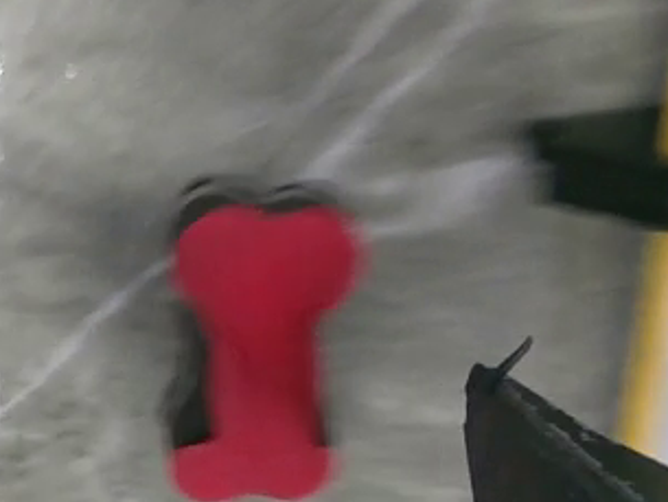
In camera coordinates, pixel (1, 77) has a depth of 16.4 cm.
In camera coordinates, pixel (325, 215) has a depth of 16.8 cm.
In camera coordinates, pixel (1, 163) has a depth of 17.2 cm.
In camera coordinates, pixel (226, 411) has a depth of 18.1 cm.
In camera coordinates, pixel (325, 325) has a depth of 20.0 cm.
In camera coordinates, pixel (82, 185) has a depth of 17.6 cm.
